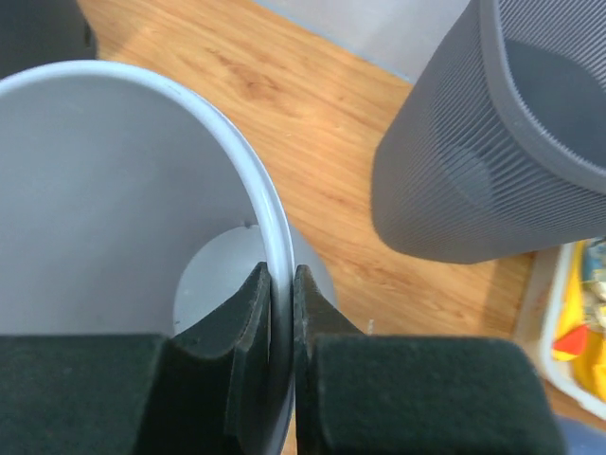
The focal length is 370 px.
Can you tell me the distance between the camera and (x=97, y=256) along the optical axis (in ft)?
0.81

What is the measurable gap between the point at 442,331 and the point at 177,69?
53.1cm

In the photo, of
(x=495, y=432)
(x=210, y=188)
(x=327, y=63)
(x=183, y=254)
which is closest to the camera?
(x=495, y=432)

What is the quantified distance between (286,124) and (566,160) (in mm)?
384

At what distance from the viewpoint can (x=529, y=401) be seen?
0.03 meters

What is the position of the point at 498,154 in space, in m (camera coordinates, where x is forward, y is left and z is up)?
(0.278, -0.151, 0.053)

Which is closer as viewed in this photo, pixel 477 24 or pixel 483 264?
pixel 477 24

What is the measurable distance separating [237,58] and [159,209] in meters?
0.40

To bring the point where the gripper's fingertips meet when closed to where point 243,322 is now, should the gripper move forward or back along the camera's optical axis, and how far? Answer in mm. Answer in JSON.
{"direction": "back", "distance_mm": 62}

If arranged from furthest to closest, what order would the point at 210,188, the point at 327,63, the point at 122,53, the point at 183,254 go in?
the point at 327,63, the point at 122,53, the point at 183,254, the point at 210,188

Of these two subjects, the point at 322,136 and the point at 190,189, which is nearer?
the point at 190,189

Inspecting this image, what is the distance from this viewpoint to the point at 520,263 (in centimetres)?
55.6

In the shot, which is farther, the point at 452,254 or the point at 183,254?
the point at 452,254

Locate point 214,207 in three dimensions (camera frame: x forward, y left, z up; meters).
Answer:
(0.249, 0.058, 0.012)

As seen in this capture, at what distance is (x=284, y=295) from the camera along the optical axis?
12.5 cm

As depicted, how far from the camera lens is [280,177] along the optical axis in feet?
1.71

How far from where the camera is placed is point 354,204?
530 mm

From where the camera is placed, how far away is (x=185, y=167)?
224 mm

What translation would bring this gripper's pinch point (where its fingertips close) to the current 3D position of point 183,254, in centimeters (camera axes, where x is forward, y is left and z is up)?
(12.6, 8.1, -0.2)

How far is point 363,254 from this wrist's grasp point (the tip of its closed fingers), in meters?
0.37

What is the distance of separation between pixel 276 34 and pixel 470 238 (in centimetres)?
44.2

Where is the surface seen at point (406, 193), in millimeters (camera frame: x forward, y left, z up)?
(423, -122, 36)

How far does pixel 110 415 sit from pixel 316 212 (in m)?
0.49

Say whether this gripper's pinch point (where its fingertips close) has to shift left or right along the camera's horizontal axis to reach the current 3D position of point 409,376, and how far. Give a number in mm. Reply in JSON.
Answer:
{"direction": "right", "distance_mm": 16}

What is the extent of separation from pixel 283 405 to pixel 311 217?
1.312ft

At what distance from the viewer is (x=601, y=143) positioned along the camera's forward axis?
423mm

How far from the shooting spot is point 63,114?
193mm
